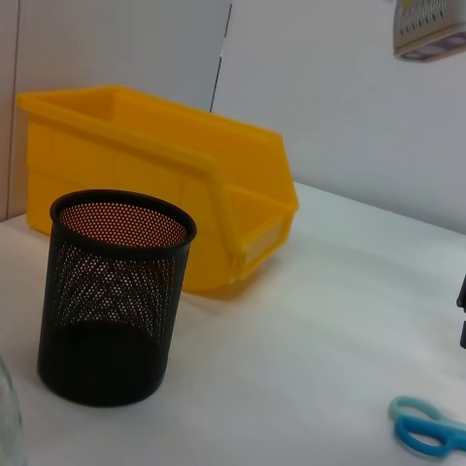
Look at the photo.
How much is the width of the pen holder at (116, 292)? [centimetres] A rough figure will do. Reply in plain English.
From the image, the width of the pen holder at (116, 292) is estimated at 7 cm.

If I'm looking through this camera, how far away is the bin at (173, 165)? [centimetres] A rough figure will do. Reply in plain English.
The z-distance from the camera to the bin at (173, 165) is 43 cm.

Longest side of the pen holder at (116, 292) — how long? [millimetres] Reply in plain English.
The estimated length of the pen holder at (116, 292) is 129 mm.

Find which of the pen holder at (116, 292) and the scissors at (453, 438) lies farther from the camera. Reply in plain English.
Measured from the camera, the farther of the pen holder at (116, 292) and the scissors at (453, 438) is the scissors.

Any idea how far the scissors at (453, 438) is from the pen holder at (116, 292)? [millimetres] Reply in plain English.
Taking depth into account, the scissors at (453, 438) and the pen holder at (116, 292) are 225 mm apart.

